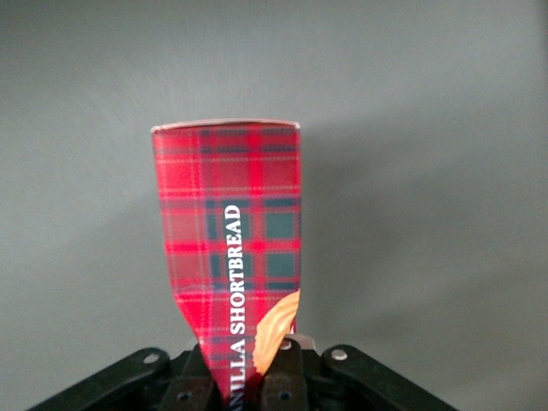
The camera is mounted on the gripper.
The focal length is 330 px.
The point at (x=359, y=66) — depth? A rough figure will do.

0.28m

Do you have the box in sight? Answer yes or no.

yes

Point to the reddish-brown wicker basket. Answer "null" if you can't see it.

null

